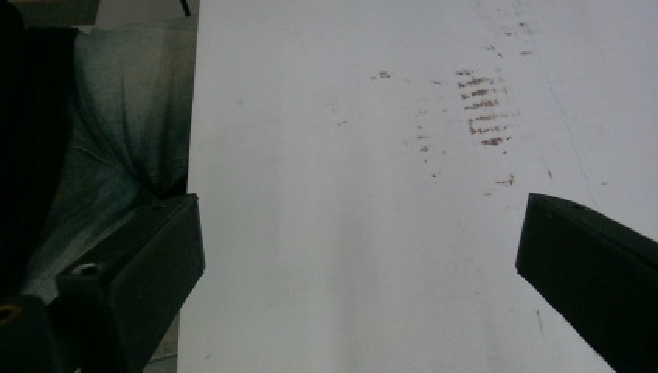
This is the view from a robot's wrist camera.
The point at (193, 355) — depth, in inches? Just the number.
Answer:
8.5
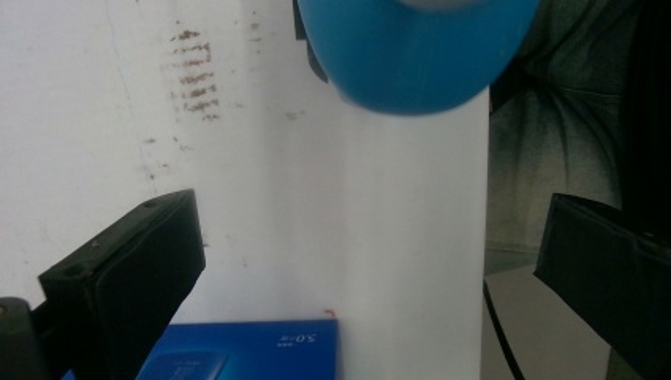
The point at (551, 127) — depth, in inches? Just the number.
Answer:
16.2
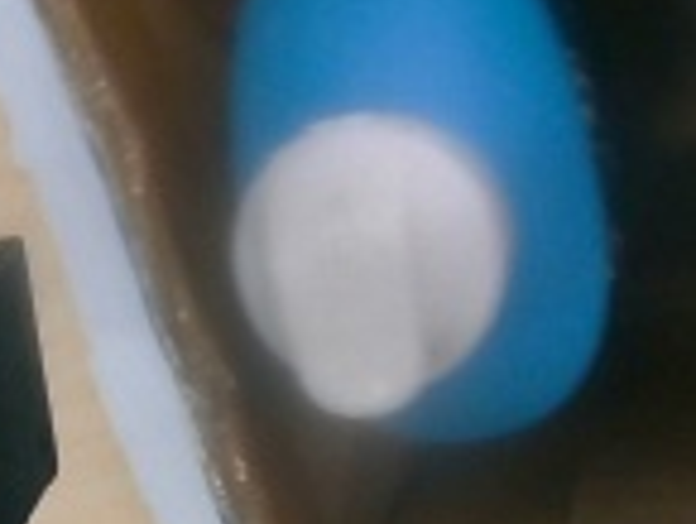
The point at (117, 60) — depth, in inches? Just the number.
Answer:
6.6
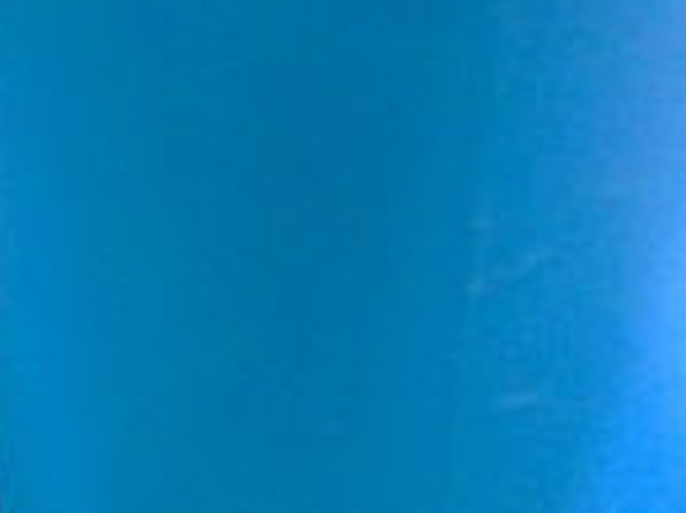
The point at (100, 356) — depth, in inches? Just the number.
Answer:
2.4
